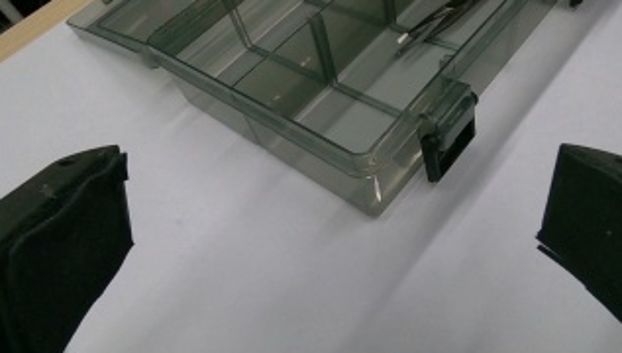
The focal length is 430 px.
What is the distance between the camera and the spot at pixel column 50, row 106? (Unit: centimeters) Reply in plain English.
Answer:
About 25.5 centimetres from the camera.
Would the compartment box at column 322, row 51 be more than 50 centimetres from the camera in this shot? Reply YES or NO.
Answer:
NO
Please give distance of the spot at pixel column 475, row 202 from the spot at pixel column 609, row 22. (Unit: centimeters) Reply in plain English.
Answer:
11.4 centimetres or so.
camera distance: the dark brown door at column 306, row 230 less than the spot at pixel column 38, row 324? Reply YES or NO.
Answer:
The camera can't see the dark brown door from here.
